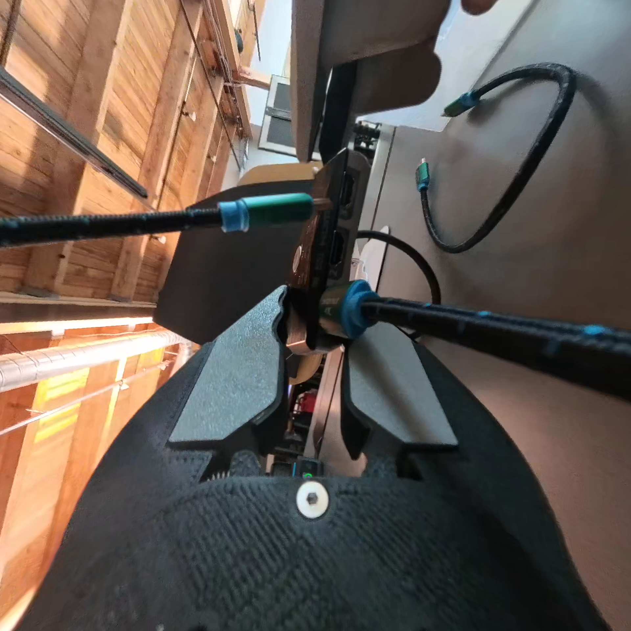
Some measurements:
What's the length of the vector from the dark slim HDMI switch @ [327, 245] to the blue collar @ [333, 309] in mm? Return JSON.
Answer:
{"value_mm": 28}
What is the distance between the camera and the dark slim HDMI switch @ [327, 245] in mm? Return JSON.
Answer:
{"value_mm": 106}
closest to cam between the spot at pixel [121, 266] and the blue collar @ [333, 309]? Return JSON.
Answer:
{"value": "blue collar @ [333, 309]"}
